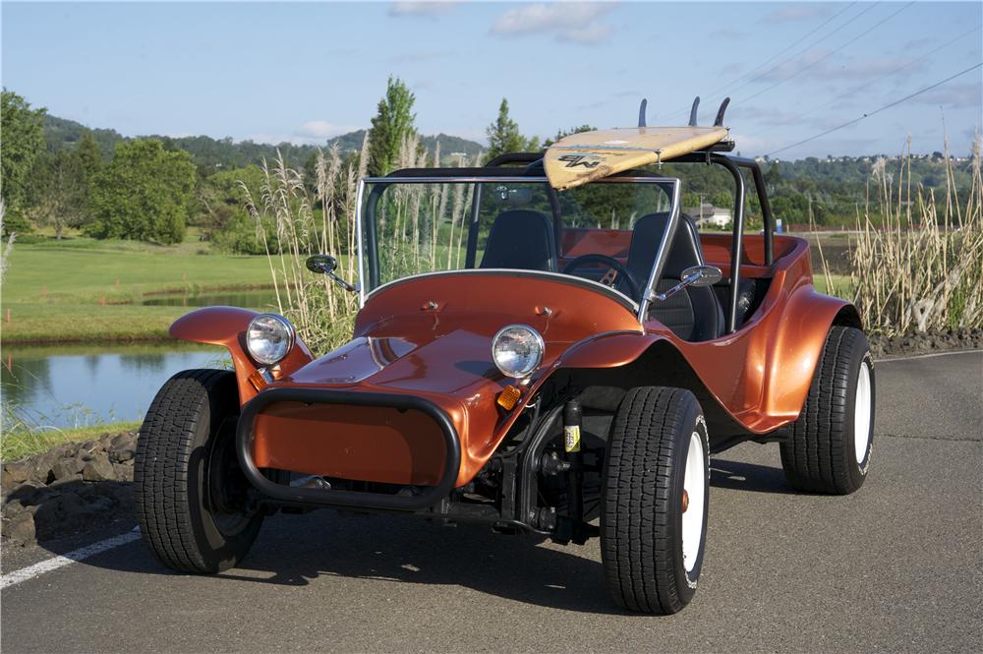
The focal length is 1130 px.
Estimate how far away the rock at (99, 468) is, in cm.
662.5
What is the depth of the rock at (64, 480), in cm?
658.2
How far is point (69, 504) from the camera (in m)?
5.828
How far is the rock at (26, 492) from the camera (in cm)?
628.9
